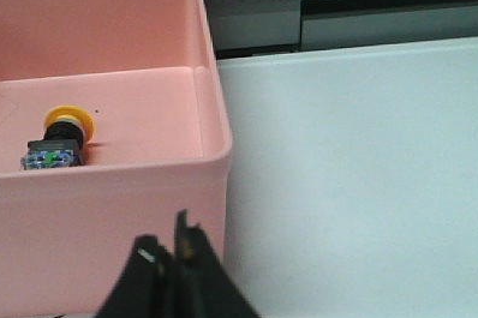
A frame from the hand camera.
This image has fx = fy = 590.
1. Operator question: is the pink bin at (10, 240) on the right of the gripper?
Nope
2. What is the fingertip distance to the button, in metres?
0.306
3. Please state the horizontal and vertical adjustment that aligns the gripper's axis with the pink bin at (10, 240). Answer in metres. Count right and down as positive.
-0.078, 0.087
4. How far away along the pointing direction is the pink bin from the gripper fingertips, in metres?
0.152
